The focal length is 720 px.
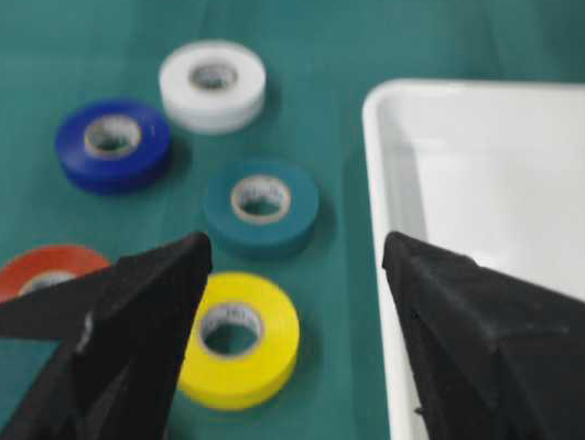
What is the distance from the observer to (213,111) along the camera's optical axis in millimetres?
495

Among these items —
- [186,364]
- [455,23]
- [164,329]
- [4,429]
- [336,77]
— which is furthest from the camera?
[455,23]

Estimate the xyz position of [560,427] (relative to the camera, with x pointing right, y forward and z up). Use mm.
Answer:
(29, 78, -23)

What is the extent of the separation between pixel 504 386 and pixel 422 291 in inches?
1.38

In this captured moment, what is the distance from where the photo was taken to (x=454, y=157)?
0.499 metres

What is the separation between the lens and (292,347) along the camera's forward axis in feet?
1.239

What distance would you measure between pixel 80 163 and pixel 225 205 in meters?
0.098

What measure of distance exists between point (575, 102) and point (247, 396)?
0.303 m

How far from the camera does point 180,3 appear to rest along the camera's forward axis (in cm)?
60.7

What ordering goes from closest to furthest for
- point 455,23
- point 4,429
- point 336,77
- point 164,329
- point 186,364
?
point 4,429 < point 164,329 < point 186,364 < point 336,77 < point 455,23

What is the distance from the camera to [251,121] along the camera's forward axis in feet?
1.693

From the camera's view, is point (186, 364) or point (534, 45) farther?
point (534, 45)

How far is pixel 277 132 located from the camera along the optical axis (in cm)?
50.9

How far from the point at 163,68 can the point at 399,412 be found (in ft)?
1.007

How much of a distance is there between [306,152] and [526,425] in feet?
1.387

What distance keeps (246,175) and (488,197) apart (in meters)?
0.162

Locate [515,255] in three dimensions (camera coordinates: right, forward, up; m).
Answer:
(0.139, 0.445, -0.022)

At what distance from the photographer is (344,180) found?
48.1 centimetres

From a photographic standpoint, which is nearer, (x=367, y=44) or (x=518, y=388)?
(x=518, y=388)

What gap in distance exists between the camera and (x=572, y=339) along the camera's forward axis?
0.290 ft

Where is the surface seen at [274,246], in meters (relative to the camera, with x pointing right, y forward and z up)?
(-0.010, 0.425, -0.016)

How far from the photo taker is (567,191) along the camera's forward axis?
0.481 metres

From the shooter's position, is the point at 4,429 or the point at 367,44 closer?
the point at 4,429
